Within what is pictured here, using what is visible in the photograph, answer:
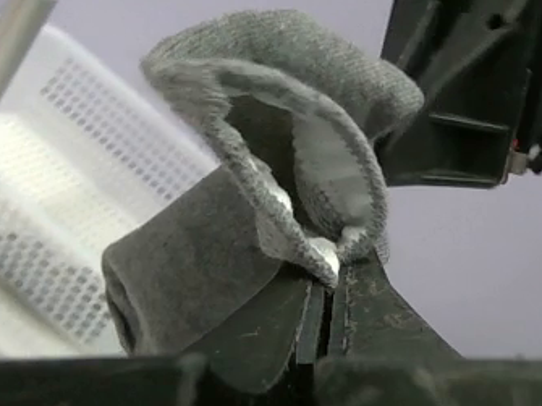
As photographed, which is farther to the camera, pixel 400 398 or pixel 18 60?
pixel 18 60

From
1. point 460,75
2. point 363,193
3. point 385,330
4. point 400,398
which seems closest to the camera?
point 400,398

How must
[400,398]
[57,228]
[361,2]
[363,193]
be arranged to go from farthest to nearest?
[361,2], [57,228], [363,193], [400,398]

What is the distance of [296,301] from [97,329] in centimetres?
44.9

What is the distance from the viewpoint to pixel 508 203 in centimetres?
70.2

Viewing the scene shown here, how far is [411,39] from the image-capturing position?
0.766ft

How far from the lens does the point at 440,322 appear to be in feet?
2.521

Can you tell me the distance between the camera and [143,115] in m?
0.710

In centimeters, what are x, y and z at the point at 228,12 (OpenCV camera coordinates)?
(-4.9, -23.0, 76.6)

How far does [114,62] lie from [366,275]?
78.1 cm

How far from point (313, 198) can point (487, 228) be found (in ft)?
2.105

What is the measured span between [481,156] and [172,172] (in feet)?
1.664

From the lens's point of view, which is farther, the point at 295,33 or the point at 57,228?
the point at 57,228

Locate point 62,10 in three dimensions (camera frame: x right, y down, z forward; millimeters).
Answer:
(-265, -248, 845)

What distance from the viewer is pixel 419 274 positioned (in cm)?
76.1

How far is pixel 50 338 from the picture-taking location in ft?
1.747

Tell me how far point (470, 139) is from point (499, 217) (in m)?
0.507

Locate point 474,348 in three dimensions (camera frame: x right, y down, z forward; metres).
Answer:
(0.251, 0.180, 0.762)

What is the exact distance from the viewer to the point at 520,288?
28.46 inches

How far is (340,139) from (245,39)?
0.088ft

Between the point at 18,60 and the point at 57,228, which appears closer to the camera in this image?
the point at 18,60

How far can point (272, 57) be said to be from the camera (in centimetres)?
12.4

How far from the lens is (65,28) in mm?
850
